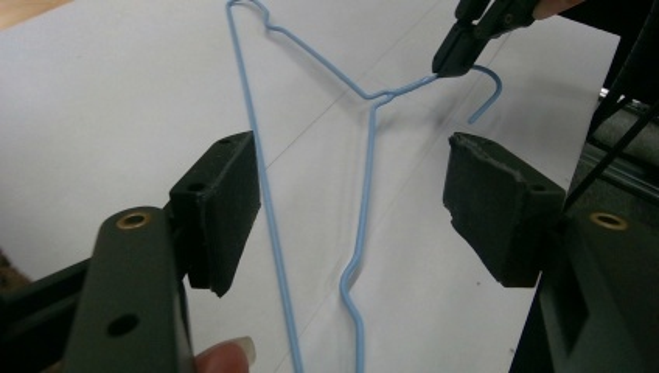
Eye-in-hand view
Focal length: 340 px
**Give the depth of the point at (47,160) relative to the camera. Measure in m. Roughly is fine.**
0.24 meters

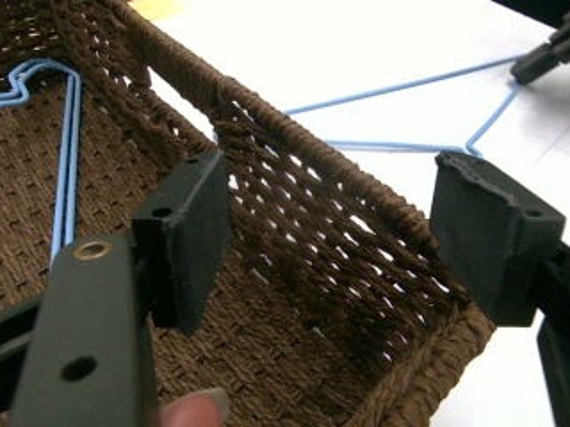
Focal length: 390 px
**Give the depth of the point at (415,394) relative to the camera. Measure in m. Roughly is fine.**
0.09 meters

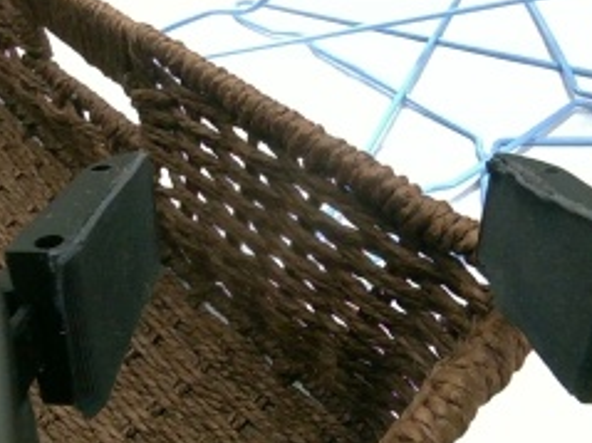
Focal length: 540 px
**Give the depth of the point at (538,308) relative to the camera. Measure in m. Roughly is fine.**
0.09 meters

